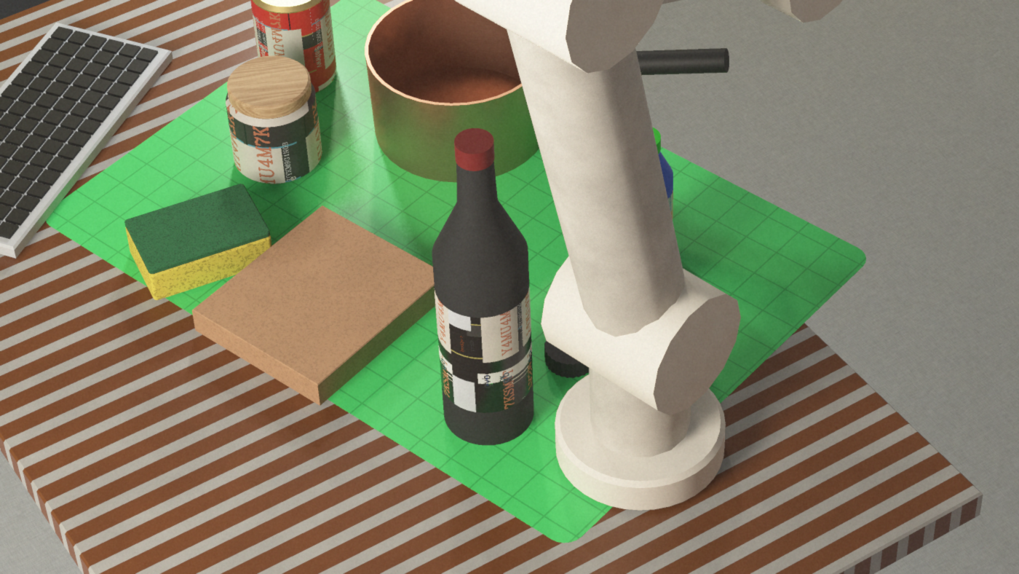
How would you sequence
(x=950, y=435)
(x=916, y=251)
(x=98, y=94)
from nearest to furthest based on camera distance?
(x=98, y=94), (x=950, y=435), (x=916, y=251)

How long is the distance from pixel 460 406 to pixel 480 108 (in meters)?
0.324

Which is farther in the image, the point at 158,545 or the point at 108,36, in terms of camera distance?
the point at 108,36

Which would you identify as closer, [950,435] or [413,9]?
[413,9]

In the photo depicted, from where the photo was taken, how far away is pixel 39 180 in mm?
2283

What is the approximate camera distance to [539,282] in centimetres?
219.0

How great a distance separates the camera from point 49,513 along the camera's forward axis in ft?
6.651

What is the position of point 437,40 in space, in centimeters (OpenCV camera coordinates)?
(-6.9, -23.6, 237.4)

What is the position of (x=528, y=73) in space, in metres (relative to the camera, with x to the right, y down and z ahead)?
(0.012, -0.143, 1.661)

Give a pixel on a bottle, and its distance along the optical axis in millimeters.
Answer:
[482,305], 1939 millimeters

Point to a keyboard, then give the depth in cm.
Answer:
(63,119), 234.8 cm

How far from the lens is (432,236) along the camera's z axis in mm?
2237

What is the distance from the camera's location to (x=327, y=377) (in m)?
2.081

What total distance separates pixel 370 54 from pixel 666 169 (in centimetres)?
33.4

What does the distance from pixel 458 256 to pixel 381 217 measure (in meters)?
0.348

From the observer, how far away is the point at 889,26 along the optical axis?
12.540ft

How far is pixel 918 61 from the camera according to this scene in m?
3.760

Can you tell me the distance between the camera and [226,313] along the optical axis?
2.137 metres

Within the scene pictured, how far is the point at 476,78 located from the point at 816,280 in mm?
415
